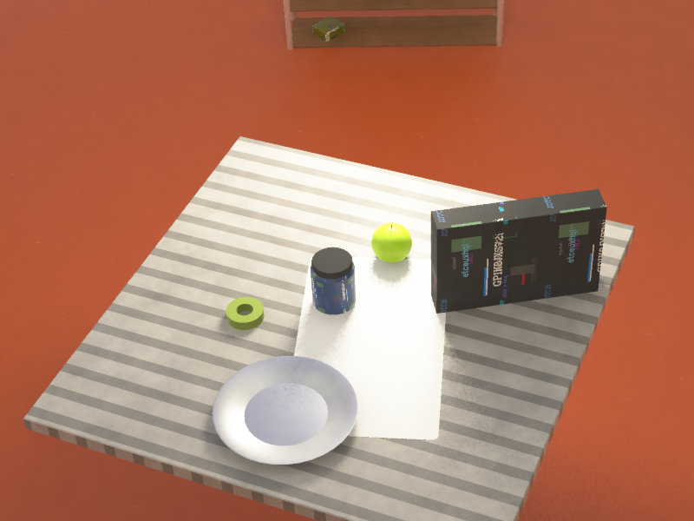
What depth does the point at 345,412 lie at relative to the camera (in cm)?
250.9

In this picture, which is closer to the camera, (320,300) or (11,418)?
(320,300)

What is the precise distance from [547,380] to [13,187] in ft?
7.020

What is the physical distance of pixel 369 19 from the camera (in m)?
4.777

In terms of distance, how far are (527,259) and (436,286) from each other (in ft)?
0.572

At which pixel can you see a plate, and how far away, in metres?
(285, 410), 2.532 metres

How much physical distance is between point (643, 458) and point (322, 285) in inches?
42.67

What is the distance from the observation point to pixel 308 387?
2.570 m

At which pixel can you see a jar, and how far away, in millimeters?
(333,280), 2651 millimeters

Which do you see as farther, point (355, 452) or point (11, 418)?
point (11, 418)

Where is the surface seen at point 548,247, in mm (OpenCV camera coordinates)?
(369, -23, 2638)

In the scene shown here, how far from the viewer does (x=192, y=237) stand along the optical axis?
289.6 cm

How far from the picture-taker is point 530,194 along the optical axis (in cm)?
407.7

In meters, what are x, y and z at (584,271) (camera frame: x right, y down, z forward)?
(0.443, 0.020, 2.692)

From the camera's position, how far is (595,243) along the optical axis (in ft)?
8.692

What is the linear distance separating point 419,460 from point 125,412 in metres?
0.531

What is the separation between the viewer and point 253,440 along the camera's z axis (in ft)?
8.132

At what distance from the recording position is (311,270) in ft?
8.775
